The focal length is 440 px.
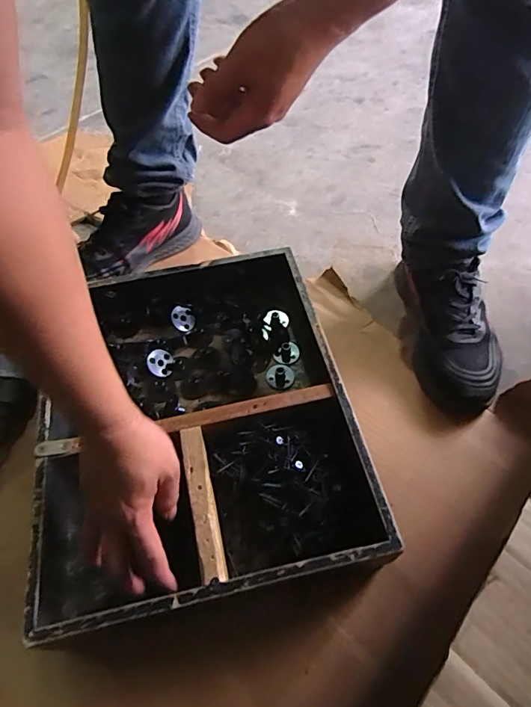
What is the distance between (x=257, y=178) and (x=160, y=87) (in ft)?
1.122

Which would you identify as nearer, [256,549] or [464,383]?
[256,549]

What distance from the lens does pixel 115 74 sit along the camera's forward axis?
0.531 meters

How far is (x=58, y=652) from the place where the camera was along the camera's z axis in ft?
1.388

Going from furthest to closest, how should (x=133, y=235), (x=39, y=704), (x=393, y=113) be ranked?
(x=393, y=113) → (x=133, y=235) → (x=39, y=704)

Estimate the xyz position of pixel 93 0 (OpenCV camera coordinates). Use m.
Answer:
(-0.187, -0.384, 0.481)

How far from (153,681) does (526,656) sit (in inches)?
12.32

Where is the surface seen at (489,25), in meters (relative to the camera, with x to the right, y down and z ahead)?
(0.202, -0.297, 0.400)

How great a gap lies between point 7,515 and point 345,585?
0.378 m

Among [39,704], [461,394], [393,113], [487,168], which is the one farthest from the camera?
[393,113]

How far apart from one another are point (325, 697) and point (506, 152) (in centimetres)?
55.9

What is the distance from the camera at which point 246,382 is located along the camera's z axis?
562 mm

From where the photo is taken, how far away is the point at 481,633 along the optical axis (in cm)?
31.2

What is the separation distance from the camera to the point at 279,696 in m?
0.398

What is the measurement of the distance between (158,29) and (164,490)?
49.5cm

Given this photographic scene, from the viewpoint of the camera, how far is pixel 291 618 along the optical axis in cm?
43.6

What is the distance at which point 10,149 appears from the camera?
9.60 inches

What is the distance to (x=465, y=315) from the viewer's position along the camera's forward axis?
56.3 centimetres

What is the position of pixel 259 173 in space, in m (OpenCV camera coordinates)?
(-0.011, -0.354, 0.868)

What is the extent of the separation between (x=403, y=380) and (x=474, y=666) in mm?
336

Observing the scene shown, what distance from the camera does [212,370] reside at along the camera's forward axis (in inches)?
22.71

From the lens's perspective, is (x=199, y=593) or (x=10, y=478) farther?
(x=10, y=478)

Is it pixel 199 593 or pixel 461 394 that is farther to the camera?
pixel 461 394
